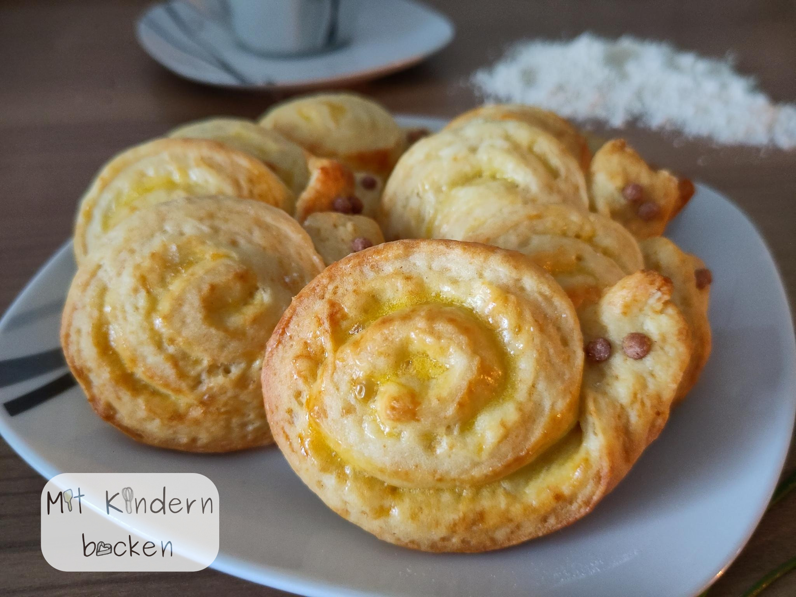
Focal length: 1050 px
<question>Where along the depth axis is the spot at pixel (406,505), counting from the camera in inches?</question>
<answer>Around 10.1 in</answer>
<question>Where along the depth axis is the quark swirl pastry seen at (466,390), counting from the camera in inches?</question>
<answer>Around 9.8 in</answer>
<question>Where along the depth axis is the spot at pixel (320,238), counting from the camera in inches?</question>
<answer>Around 12.0 in</answer>
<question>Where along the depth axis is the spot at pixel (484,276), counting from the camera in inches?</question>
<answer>Around 10.2 in</answer>
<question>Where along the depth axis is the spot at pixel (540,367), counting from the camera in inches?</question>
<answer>Around 9.9 in</answer>
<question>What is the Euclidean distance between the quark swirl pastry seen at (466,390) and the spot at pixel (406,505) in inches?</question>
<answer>Around 1.3 in</answer>
